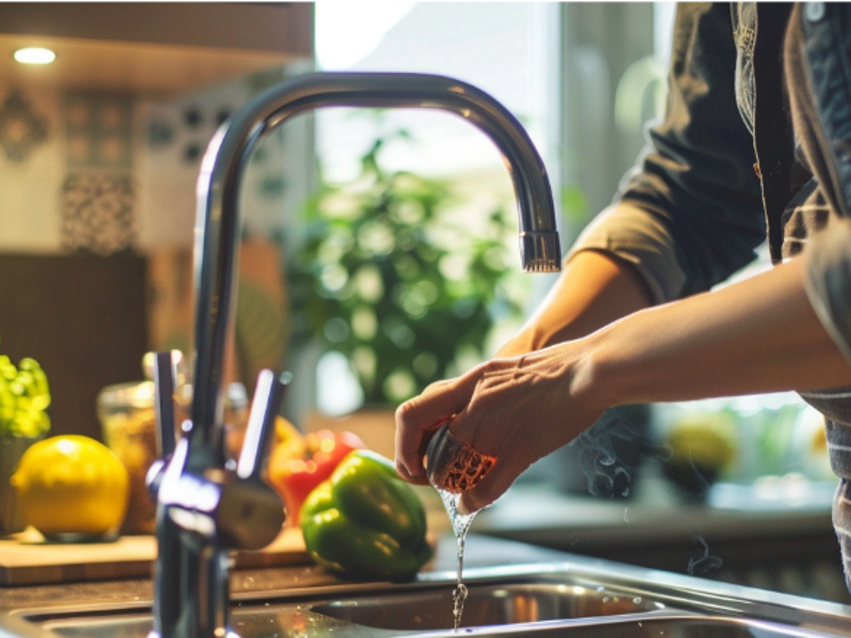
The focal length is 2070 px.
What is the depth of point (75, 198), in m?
1.894
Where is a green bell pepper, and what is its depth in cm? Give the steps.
Position in the image: (366, 520)
Edge pixels: (324, 481), (418, 568)
Apparent size = √((418 - 324)² + (568 - 481)²) = 128 px
Actual size ≈ 9.4 cm
Depth = focal length · actual size / apparent size = 2070 · 9.4 / 128 = 152.0 cm
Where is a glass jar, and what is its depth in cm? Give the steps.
Position in the image: (131, 444)
Edge pixels: (124, 382), (143, 533)
Apparent size = √((143 - 124)² + (533 - 382)²) = 152 px
Actual size ≈ 12.5 cm
Depth = focal length · actual size / apparent size = 2070 · 12.5 / 152 = 170.2 cm
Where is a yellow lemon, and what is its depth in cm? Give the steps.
Position in the image: (72, 487)
Edge pixels: (16, 468), (126, 506)
Apparent size = √((126 - 16)² + (506 - 468)²) = 116 px
Actual size ≈ 8.9 cm
Depth = focal length · actual size / apparent size = 2070 · 8.9 / 116 = 158.8 cm
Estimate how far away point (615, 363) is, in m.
1.203
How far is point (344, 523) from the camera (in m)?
1.510
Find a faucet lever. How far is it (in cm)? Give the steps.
Position in the image: (263, 421)
Edge pixels: (246, 477), (273, 372)
Apparent size = √((273 - 246)² + (477 - 372)²) = 108 px
Actual size ≈ 6.2 cm
Depth = focal length · actual size / apparent size = 2070 · 6.2 / 108 = 118.8 cm
